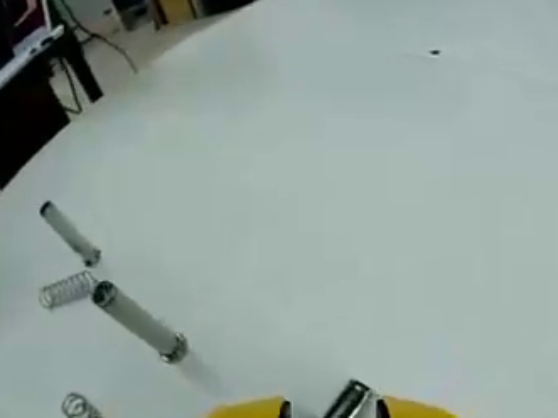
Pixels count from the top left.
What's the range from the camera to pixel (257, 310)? 0.171 m
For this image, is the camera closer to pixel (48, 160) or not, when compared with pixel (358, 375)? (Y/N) N
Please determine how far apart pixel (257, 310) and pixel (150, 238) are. 0.105 m
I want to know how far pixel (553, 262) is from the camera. 0.136 m
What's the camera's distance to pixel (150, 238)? 0.235 m
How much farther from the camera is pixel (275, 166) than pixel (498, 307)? 0.116 m
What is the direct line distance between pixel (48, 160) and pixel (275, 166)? 0.387 m
